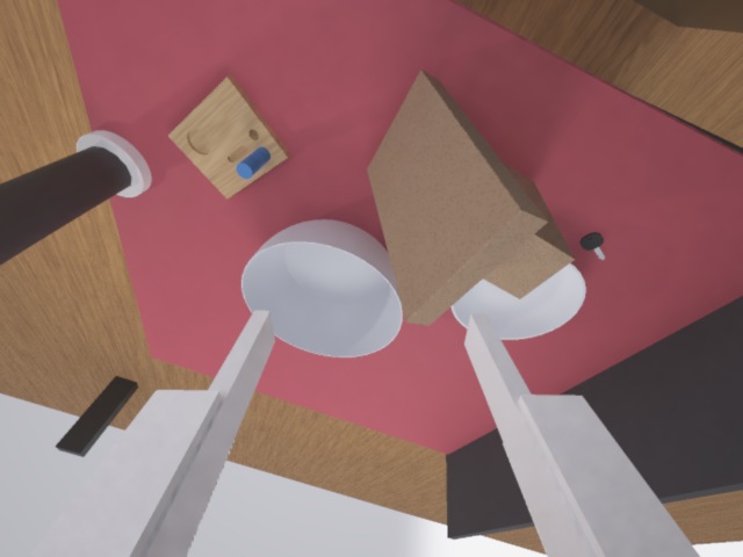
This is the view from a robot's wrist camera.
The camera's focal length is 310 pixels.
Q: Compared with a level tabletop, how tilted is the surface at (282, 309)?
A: ~77 degrees
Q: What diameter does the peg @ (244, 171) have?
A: ~19 millimetres
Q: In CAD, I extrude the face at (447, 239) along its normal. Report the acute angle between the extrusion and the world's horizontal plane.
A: ~20 degrees
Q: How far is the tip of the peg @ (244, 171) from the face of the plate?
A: ~53 millimetres
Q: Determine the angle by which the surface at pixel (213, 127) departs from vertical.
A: ~90 degrees
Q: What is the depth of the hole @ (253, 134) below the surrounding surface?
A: ~8 millimetres
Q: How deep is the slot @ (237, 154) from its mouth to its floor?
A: ~5 millimetres
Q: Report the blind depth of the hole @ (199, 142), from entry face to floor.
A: ~5 millimetres
